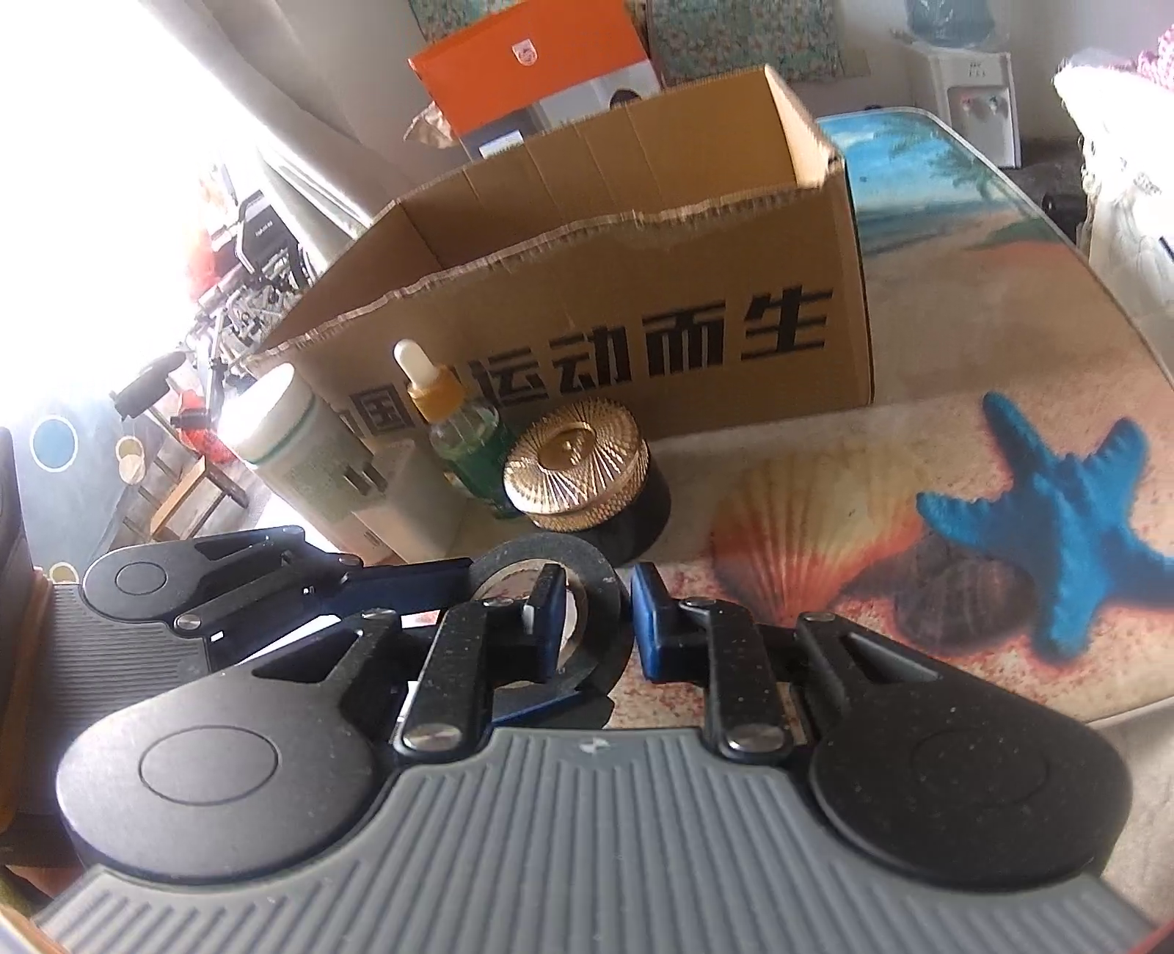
[request] Estimate the gold cap at (577, 465)'s real width, not how big it looks in the image.
(A) 1.1 inches (B) 0.5 inches (C) 2.2 inches
[reply] C
[request] distance the dropper bottle at (470, 435) and the box at (662, 256)
(A) 9.0 inches (B) 39.3 inches (C) 4.3 inches (D) 18.8 inches
[reply] C
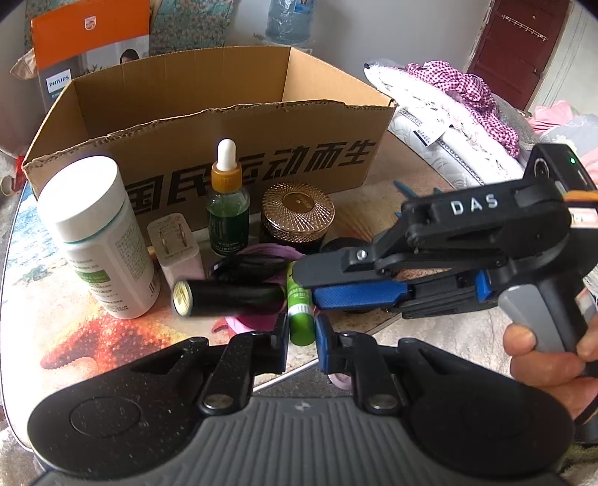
[request] Estimate the gold round lid at (298, 213)'s real width, not how big it looks in the image.
(A) 1.6 inches (B) 2.2 inches
[reply] B
[request] distance the cardboard box at (302, 120) and the small bottle at (227, 205)
(A) 3.4 inches (B) 2.0 inches (C) 0.7 inches (D) 1.2 inches
[reply] A
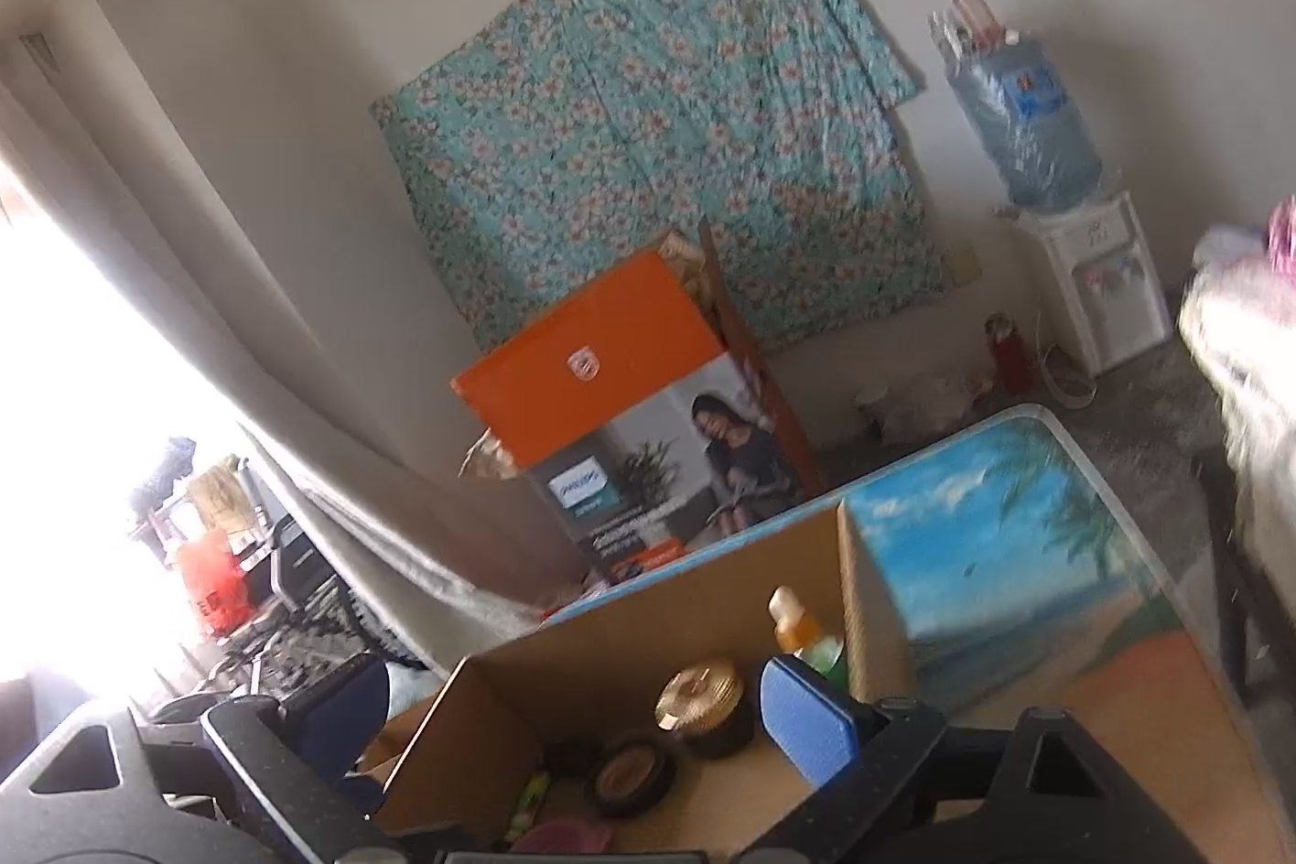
[request] distance the gold cap at (703, 695) and the box at (591, 674)
(A) 7.7 inches (B) 3.9 inches (C) 2.0 inches (D) 15.1 inches
[reply] B
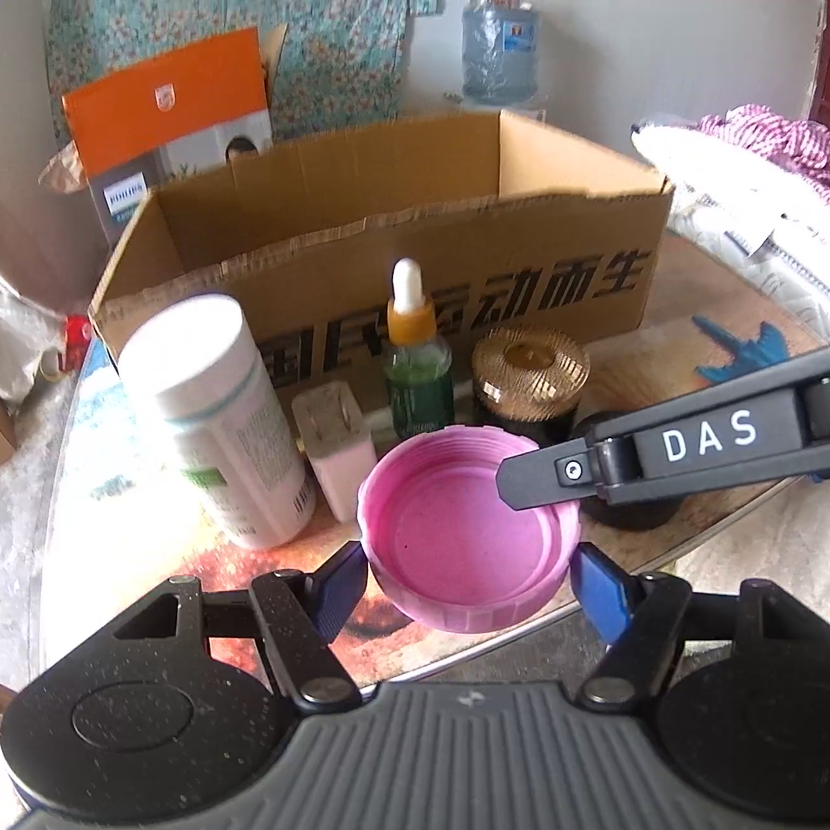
[request] distance the small bottle at (417, 360) and the gold round lid at (527, 372)
(A) 2.1 inches (B) 0.3 inches (C) 0.5 inches (D) 1.0 inches
[reply] A
